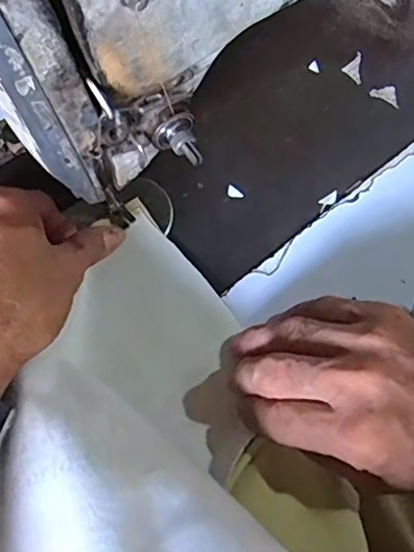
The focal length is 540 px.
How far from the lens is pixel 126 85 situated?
22.1 cm

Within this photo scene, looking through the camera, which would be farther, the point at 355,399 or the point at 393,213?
the point at 393,213

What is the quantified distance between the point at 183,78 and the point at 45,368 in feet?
0.561

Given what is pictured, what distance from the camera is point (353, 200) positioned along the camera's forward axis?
0.371 metres

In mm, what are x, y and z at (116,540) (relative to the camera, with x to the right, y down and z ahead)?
(-34, 101, 254)

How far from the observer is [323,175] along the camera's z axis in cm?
38.4

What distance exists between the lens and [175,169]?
1.295 ft

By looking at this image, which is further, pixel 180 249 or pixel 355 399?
pixel 180 249

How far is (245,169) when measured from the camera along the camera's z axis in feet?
1.281

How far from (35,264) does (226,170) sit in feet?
0.505

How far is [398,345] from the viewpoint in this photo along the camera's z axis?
27.5 cm

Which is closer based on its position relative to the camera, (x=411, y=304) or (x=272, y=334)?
(x=272, y=334)

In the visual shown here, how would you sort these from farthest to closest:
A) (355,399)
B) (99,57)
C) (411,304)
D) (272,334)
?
(411,304), (272,334), (355,399), (99,57)

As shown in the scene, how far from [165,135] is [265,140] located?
0.157 meters

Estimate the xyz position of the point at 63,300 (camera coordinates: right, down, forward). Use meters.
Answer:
(-0.074, 0.010, 0.309)

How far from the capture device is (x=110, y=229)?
14.59 inches

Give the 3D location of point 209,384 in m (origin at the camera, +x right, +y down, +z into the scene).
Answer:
(0.003, 0.060, 0.344)

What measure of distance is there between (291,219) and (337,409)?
14.5 centimetres

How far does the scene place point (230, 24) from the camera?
22.6cm

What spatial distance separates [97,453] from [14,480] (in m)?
0.038

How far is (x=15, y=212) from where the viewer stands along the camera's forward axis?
302 millimetres

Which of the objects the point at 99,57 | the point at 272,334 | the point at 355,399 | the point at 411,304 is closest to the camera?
the point at 99,57

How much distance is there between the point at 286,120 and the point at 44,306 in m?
0.221
